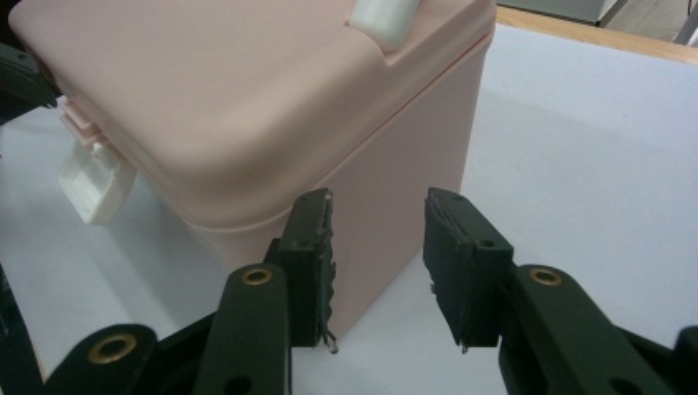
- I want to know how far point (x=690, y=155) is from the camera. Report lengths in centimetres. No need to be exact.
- The depth is 25 centimetres.
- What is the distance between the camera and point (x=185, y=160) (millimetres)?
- About 92 millimetres.
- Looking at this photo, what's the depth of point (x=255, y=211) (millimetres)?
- 101 millimetres from the camera.
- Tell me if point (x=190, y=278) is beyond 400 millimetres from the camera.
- no
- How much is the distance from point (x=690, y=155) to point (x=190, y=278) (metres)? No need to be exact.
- I get 0.36 metres.
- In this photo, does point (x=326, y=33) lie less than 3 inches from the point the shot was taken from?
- no
